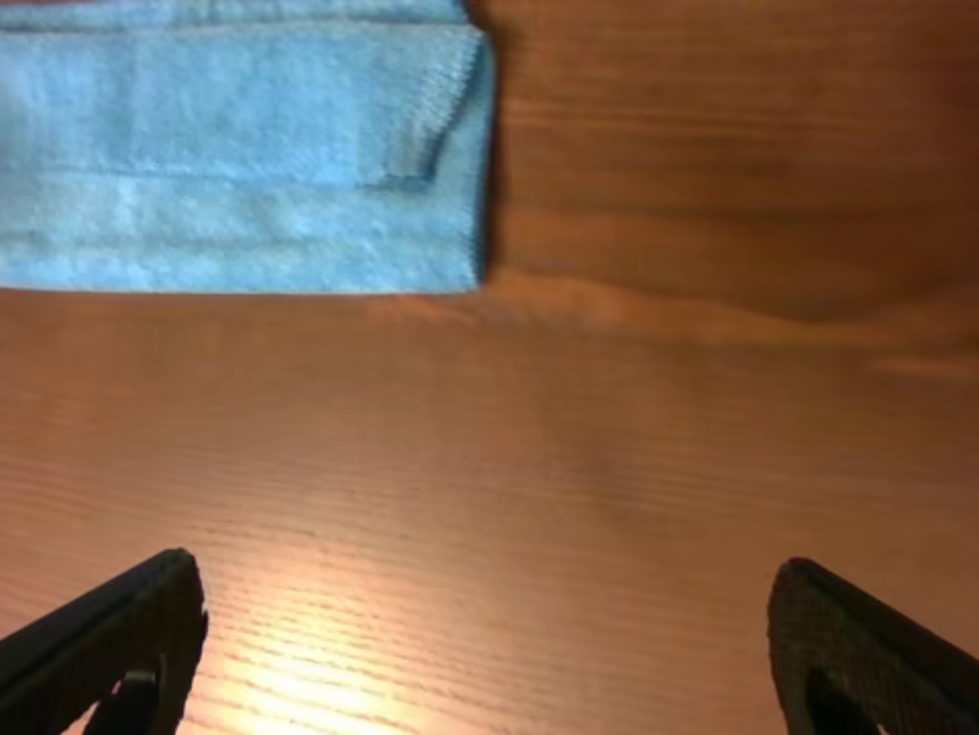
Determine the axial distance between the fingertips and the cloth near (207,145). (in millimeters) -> 194 mm
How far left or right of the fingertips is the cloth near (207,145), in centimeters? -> 10.7 cm to the left
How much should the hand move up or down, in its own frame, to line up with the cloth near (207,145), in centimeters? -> 4.2 cm up
